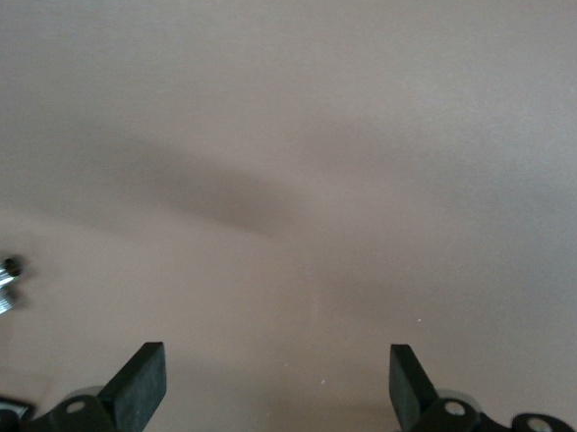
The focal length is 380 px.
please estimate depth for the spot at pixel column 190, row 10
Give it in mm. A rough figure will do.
221 millimeters.
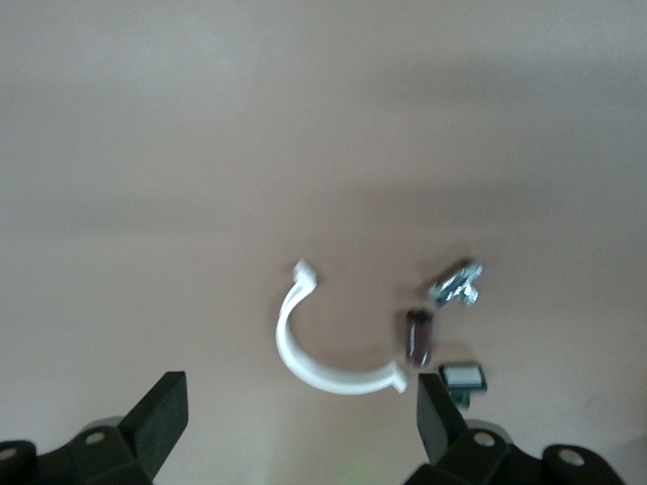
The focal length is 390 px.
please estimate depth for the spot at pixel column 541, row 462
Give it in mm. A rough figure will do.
101 millimeters.
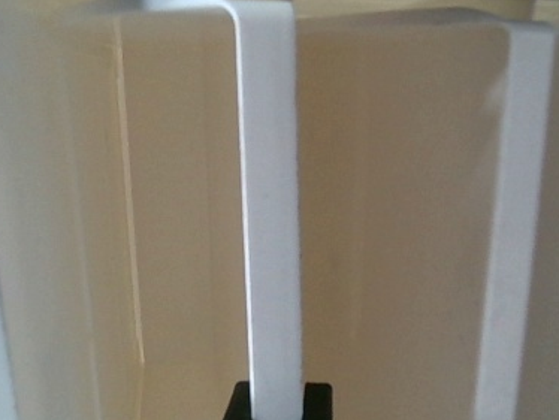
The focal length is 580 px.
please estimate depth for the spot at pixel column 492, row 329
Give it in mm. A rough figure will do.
156 millimeters.
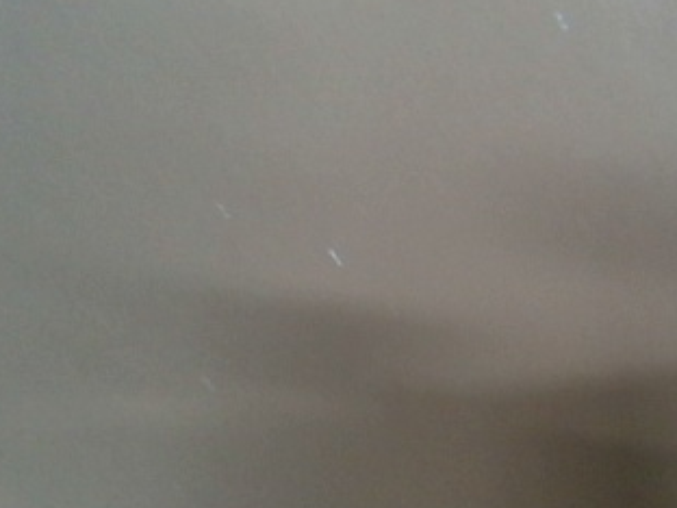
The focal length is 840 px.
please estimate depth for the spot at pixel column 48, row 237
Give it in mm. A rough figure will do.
267 millimeters.
